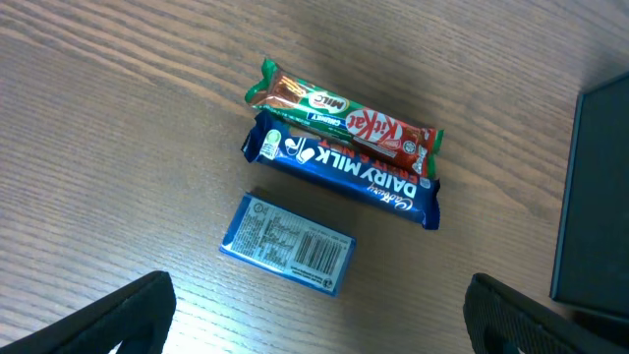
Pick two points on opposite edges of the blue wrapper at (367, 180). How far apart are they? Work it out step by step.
Actual span ≈ 13.8 cm
Opposite edges: (250, 133), (439, 209)
Apparent span = √((439 − 250)² + (209 − 133)²) = 204 px
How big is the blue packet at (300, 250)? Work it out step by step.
Actual span ≈ 7.6 cm
Opposite edges: (231, 221), (345, 270)
Apparent span = √((345 − 231)² + (270 − 221)²) = 124 px
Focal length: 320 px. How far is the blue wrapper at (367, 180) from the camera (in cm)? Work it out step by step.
Depth = focal length × actual span ÷ apparent span = 320 × 13.8 ÷ 204 = 21.6 cm
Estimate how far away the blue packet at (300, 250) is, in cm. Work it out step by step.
Depth = focal length × actual span ÷ apparent span = 320 × 7.6 ÷ 124 = 19.6 cm
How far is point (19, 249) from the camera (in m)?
0.192
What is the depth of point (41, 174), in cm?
20.1
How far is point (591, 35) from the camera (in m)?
0.293
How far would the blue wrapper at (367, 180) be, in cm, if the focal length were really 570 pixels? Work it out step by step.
Depth = focal length × actual span ÷ apparent span = 570 × 13.8 ÷ 204 = 38.6 cm
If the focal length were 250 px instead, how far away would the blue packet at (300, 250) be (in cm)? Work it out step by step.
Depth = focal length × actual span ÷ apparent span = 250 × 7.6 ÷ 124 = 15.3 cm
